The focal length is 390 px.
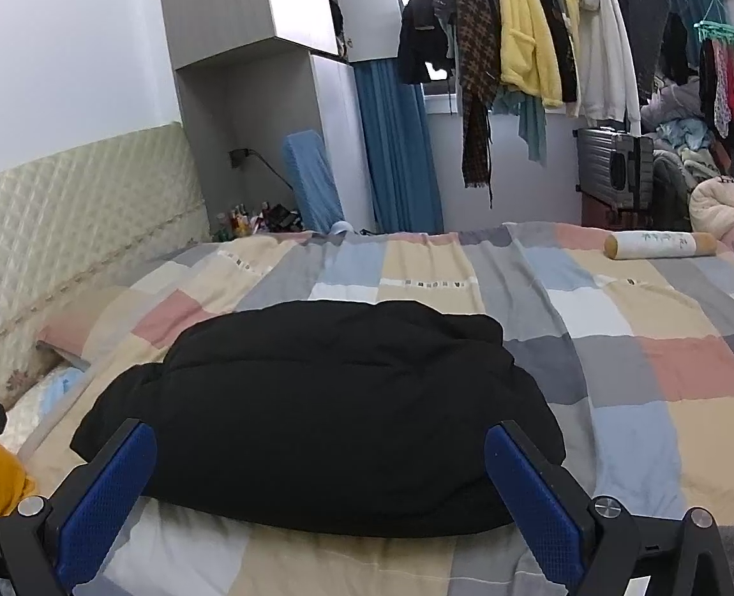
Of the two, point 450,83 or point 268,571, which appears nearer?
point 268,571

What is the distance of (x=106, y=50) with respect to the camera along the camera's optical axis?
94.4 centimetres

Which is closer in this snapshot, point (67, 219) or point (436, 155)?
point (67, 219)

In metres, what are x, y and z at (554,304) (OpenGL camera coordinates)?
(0.377, -0.011, -0.722)

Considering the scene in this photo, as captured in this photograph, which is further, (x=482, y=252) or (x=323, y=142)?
(x=323, y=142)

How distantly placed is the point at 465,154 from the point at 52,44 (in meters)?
1.633

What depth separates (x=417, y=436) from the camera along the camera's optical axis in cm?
33.9

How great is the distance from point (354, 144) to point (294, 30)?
84.3cm

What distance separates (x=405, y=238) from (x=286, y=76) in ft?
3.178

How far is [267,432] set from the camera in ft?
1.134

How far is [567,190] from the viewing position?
7.426ft

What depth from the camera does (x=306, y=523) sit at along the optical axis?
33.4cm

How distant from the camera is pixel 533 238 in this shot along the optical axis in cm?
102.7

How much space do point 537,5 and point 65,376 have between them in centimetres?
185.6

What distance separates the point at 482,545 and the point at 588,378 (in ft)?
1.033

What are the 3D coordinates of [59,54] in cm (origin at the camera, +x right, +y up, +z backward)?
(-91.4, 78.1, -75.5)

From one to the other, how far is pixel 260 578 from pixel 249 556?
0.031m

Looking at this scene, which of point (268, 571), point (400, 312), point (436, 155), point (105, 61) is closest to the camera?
point (268, 571)

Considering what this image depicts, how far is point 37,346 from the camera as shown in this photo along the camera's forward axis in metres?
0.715

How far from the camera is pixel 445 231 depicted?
2542 mm

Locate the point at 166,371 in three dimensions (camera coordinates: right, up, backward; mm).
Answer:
(-243, -90, -430)

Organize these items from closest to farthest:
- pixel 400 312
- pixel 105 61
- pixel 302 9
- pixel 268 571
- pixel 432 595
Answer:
pixel 432 595
pixel 268 571
pixel 400 312
pixel 105 61
pixel 302 9

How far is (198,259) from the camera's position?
1.029 metres
